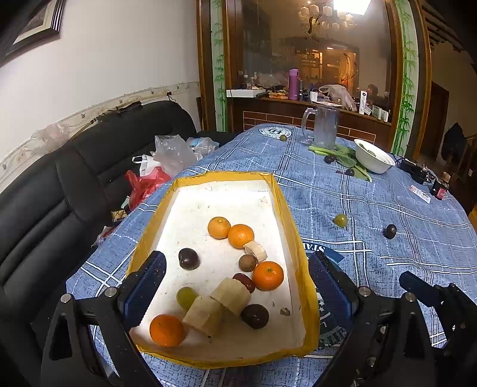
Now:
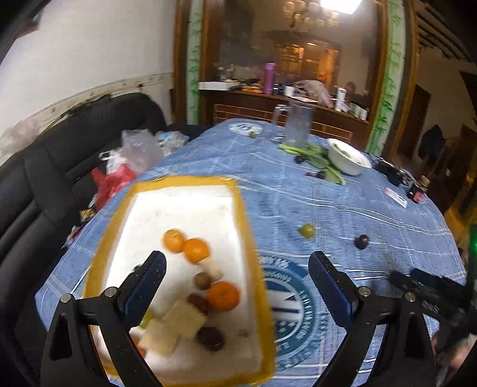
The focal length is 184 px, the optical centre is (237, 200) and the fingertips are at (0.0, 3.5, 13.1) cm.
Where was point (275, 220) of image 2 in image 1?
[310, 211]
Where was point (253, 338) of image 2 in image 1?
[295, 317]
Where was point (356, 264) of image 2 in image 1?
[385, 252]
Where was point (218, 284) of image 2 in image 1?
[263, 263]
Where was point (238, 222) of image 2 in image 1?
[278, 211]
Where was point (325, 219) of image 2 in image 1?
[356, 212]
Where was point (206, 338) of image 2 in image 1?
[250, 316]
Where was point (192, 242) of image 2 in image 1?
[237, 227]
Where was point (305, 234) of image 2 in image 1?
[338, 223]
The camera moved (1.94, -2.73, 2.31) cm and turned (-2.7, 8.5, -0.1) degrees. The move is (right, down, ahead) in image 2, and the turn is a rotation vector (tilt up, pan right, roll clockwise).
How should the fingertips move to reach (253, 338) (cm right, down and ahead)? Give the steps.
Same point in image 1: (295, 317)
Lens distortion: too large to triangulate
Depth ≈ 15.1 cm
Right of the camera ≈ 1.7 cm
Down from the camera ≈ 14.5 cm
From the fingertips = (right, down, depth) - fingertips = (1.7, 14.5, 15.1) - (0.0, 3.5, 13.1) = (1.7, 11.0, 2.0) cm
Between the fingers? no
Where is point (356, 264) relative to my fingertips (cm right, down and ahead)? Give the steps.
Same point in image 1: (385, 252)
Lens distortion: significant, but it mostly cancels in the depth
With the camera's turn undone = (385, 252) rotated by (2.7, -8.5, 0.1) degrees = (343, 238)
Shift in y = 238 - 264 = -26 px
Pixels from centre = 238 - 200 = 38 px
Depth = (focal length * move down - pixels from centre * move ahead) / shift = (184 * (-2.73) - 38 * 2.31) / (-26) = (-502.32 - 87.78) / (-26) = -590.1 / (-26) = 22.7 cm
Right of the camera ≈ 18.3 cm
Down from the camera ≈ 9.9 cm
From the fingertips = (right, down, depth) - fingertips = (18.3, 9.9, 22.7) - (0.0, 3.5, 13.1) = (18.3, 6.4, 9.6) cm
Between the fingers? no
